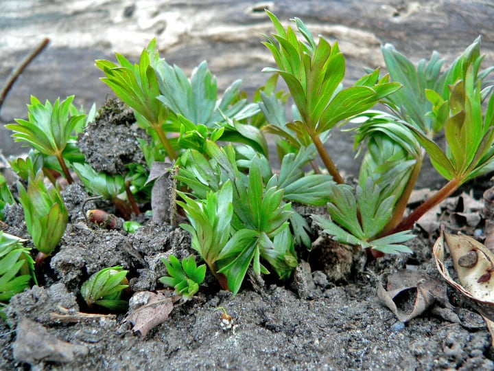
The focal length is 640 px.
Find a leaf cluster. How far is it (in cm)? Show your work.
Position in the image: (248, 208)
Opposite edges: (176, 176), (309, 238)
Span in pixels = sqrt((309 - 176)^2 + (238 - 176)^2) = 147 px
Actual span ≈ 7.7 cm
Depth = focal length * actual span / span in pixels = 640 * 7.7 / 147 = 33.5 cm
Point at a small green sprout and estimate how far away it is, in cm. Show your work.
Position in the image: (320, 86)
Opposite edges: (268, 12), (342, 182)
Span in pixels = sqrt((342 - 268)^2 + (182 - 12)^2) = 185 px
Actual span ≈ 9.9 cm
Depth = focal length * actual span / span in pixels = 640 * 9.9 / 185 = 34.2 cm
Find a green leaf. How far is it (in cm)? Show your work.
Position in the image: (43, 213)
Opposite edges: (34, 175), (52, 251)
Span in pixels = sqrt((52 - 34)^2 + (251 - 175)^2) = 78 px
Actual span ≈ 4.1 cm
Depth = focal length * actual span / span in pixels = 640 * 4.1 / 78 = 33.6 cm
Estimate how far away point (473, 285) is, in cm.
33.7
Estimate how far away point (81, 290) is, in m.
0.332
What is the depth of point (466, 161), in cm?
34.1
